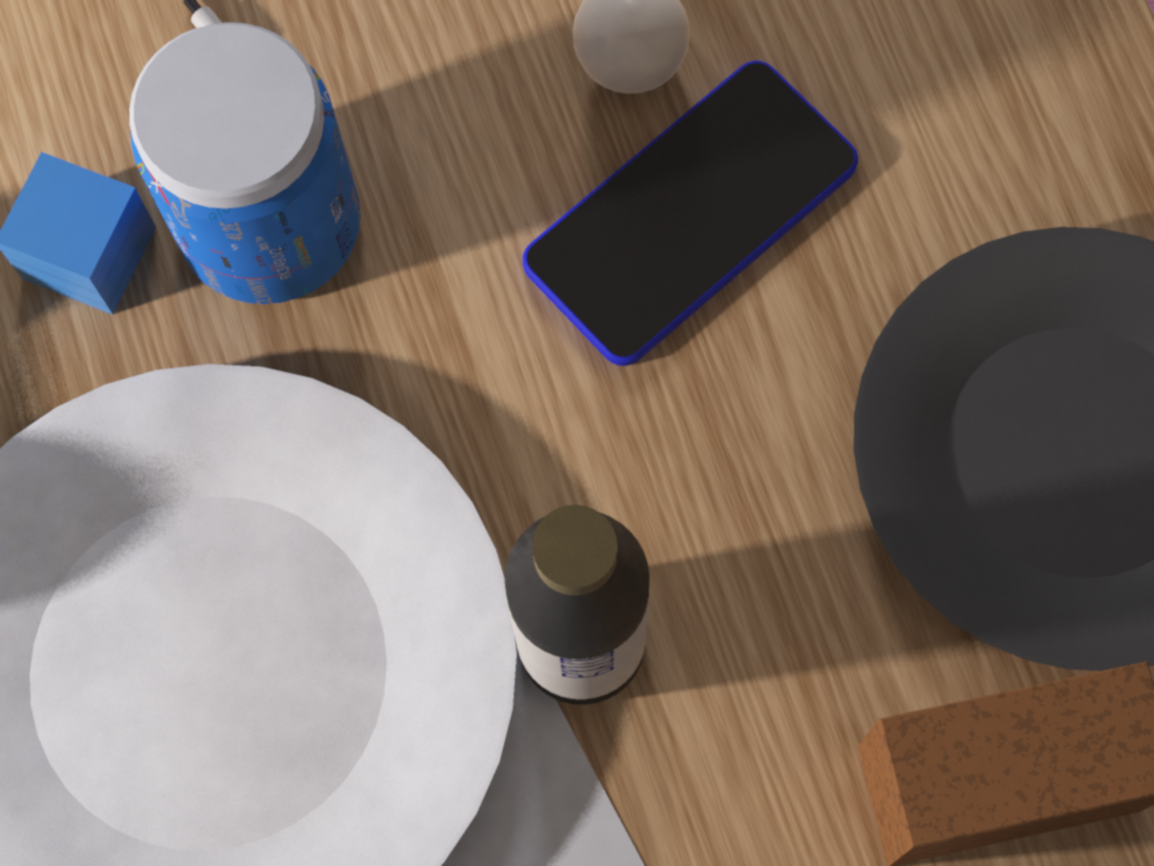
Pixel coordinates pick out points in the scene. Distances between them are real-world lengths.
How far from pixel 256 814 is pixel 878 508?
293mm

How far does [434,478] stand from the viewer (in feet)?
3.05

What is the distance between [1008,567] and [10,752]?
431mm

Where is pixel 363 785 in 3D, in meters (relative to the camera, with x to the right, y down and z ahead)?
(-0.090, 0.148, 0.904)

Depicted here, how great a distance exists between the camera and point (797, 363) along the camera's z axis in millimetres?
962

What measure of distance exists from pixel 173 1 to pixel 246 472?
0.780 ft

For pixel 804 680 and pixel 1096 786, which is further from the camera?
pixel 804 680

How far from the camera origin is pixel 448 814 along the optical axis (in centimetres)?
89.0

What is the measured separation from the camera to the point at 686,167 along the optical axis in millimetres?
981

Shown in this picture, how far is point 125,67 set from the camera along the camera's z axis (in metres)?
1.01

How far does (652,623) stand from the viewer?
92.9 cm

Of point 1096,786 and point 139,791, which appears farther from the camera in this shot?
point 139,791

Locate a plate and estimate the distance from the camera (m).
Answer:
(241, 631), 0.927 m

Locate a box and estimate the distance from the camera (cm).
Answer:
(1012, 763), 83.4 cm

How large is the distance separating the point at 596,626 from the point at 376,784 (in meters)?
0.16

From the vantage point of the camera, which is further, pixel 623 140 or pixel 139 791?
pixel 623 140

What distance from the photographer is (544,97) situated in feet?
3.29

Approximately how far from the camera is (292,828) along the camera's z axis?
0.90 metres

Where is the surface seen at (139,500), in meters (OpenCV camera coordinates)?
(-0.191, 0.030, 0.942)
